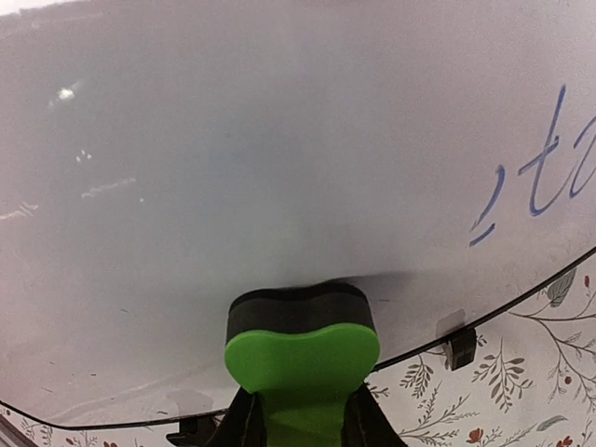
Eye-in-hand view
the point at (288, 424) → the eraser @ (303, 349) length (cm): 3.4
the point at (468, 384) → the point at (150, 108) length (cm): 20.2
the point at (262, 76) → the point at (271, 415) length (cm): 8.8
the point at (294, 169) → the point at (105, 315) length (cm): 7.8
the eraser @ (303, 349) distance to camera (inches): 2.8
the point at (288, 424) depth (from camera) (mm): 84
